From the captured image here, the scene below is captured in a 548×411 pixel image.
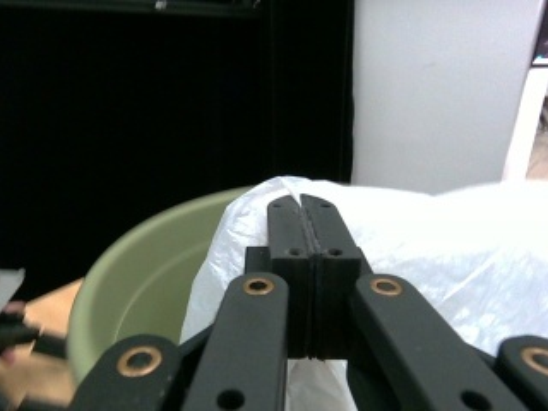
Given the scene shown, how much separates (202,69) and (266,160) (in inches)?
19.35

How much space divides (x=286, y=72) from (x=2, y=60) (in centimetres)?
99.2

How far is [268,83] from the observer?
5.003ft

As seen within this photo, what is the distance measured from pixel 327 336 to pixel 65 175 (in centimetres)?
119.6

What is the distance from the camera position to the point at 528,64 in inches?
56.19

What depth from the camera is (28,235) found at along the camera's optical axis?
1.059m

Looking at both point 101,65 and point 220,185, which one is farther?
point 220,185

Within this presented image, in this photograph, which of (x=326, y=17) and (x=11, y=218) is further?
(x=326, y=17)

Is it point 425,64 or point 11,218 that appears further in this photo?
point 425,64

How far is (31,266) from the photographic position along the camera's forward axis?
1.086 meters

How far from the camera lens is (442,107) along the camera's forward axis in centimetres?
163.6

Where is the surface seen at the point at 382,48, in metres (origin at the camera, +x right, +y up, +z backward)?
(0.495, 0.715, -1.702)

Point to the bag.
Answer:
(454, 249)

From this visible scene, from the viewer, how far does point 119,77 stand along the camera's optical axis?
3.663ft

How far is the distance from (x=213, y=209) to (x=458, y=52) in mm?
1640

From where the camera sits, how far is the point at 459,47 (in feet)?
5.007

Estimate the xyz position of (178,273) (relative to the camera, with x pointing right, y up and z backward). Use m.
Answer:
(-0.059, -0.042, -0.231)

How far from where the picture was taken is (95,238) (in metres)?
1.220
